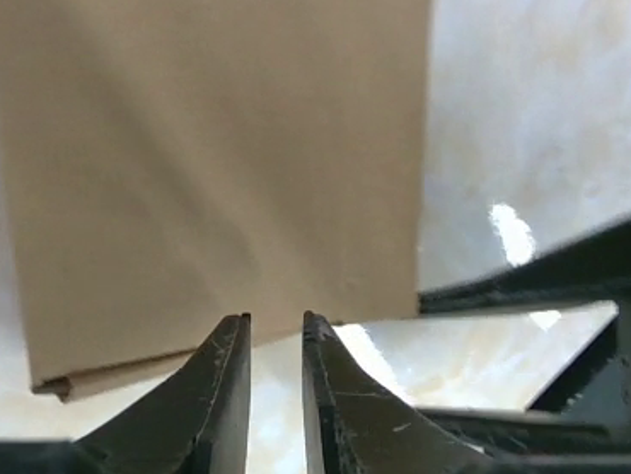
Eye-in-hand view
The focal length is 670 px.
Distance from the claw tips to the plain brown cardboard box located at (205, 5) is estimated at 7.6 centimetres.
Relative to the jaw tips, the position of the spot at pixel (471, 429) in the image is lower.
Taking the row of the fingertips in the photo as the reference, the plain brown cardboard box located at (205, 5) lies above it.
